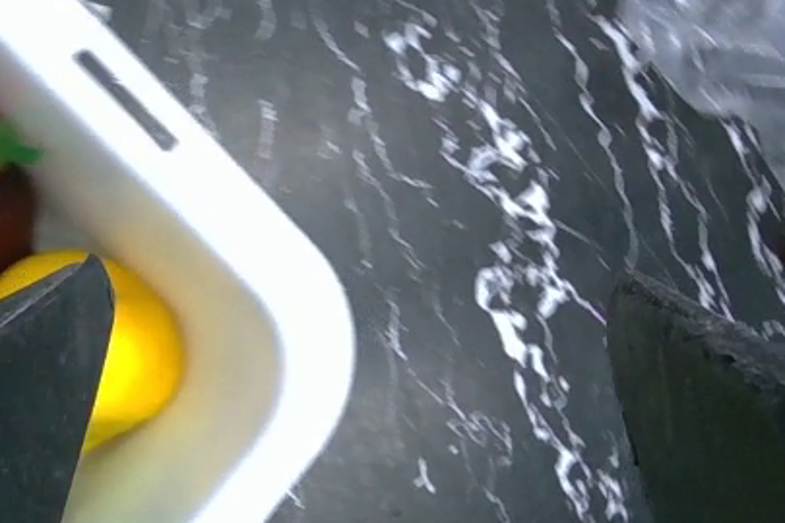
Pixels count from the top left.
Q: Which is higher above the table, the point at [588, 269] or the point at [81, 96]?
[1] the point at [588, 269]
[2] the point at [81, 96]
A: [2]
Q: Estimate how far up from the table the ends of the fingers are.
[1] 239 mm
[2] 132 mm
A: [1]
